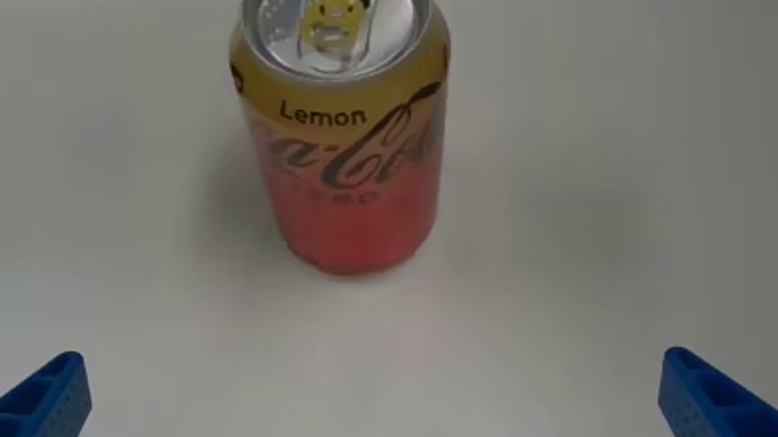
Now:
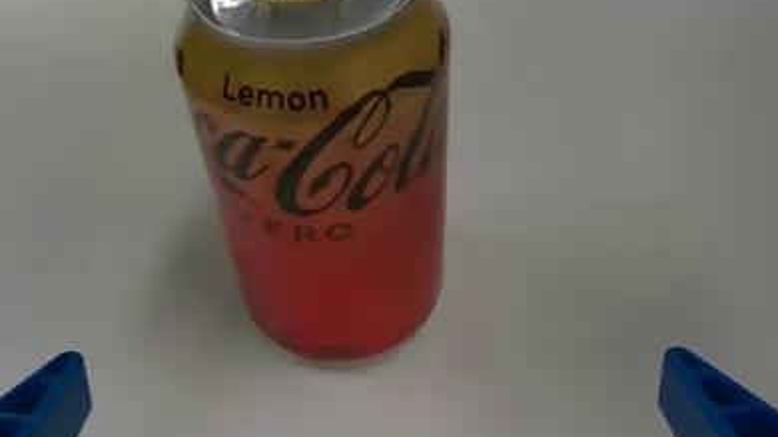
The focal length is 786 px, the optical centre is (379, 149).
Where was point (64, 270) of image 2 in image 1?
[120, 211]
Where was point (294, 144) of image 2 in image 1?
[338, 147]
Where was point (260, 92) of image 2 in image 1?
[312, 114]
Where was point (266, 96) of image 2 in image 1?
[317, 116]
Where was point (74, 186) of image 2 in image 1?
[111, 134]
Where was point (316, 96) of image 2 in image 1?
[356, 115]
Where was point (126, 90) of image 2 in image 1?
[138, 36]
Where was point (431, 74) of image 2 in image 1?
[439, 84]
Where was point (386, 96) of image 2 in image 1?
[407, 108]
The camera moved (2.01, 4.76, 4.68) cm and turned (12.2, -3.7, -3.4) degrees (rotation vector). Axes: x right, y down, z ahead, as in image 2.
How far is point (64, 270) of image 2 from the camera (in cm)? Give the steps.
In image 1: (120, 211)
Lens distortion: small
Corrected for the turn = (120, 211) rotated by (-12.2, 3.7, 3.4) degrees = (158, 367)
Shift in y = 367 - 270 = 97 px
Pixels from centre = 367 - 149 = 218 px
Depth = (focal length × move down - pixels from centre × move ahead) / shift = (786 × 4.76 - 218 × 4.68) / 97 = (3741.36 - 1020.24) / 97 = 2721.12 / 97 = 28.1 cm
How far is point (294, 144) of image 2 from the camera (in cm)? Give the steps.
In image 1: (338, 147)
Lens distortion: small
Corrected for the turn = (338, 147) rotated by (-12.2, 3.7, 3.4) degrees = (384, 316)
Shift in y = 316 - 144 = 172 px
Pixels from centre = 316 - 149 = 167 px
Depth = (focal length × move down - pixels from centre × move ahead) / shift = (786 × 4.76 - 167 × 4.68) / 172 = (3741.36 - 781.56) / 172 = 2959.8 / 172 = 17.2 cm
